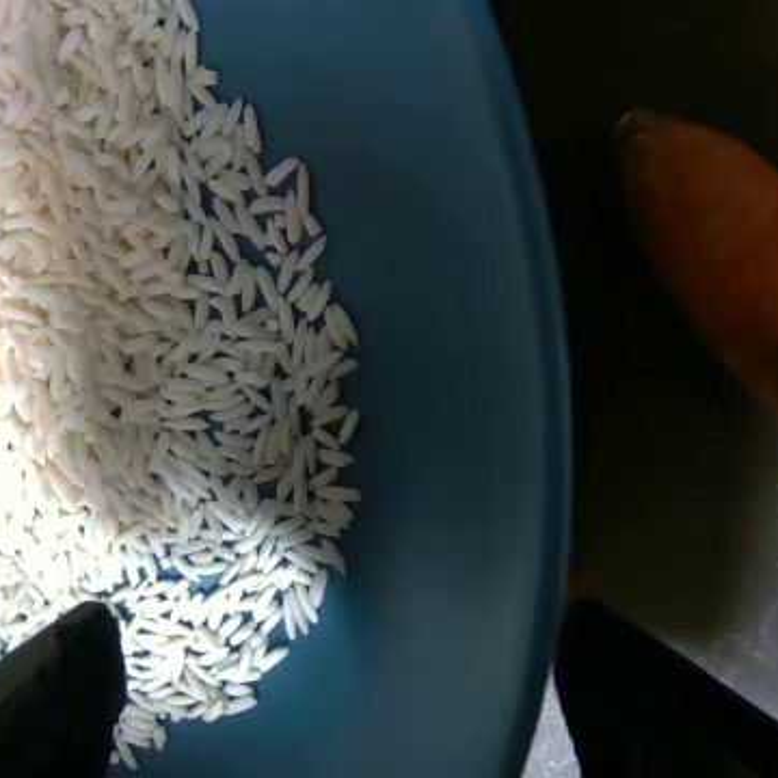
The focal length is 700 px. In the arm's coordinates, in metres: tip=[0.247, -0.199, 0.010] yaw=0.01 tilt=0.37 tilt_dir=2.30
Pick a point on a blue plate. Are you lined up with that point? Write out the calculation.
Blue plate: pixel (400, 694)
Spot straight below the gripper: (345, 602)
Error right in the picture: about 0.011 m
Error up in the picture: about -0.006 m
Picture right, in the arm's axes = (cos(yaw), sin(yaw)) = (cos(0.01), sin(0.01)) = (1.000, 0.010)
Picture up, in the arm's axes = (-sin(yaw), cos(yaw)) = (-0.010, 1.000)
Move = error right * picture right + error up * picture up = 0.011 * (1.000, 0.010) + (-0.006) * (-0.010, 1.000) = (0.011, -0.006) m
Target = tip + move = (0.247, -0.199) + (0.011, -0.006) = (0.258, -0.205) m
Length of the move = sqrt(0.011^2 + (-0.006)^2) = 0.013 m
Lined up (within 0.02 m)? 0.013 < 0.02, so yes
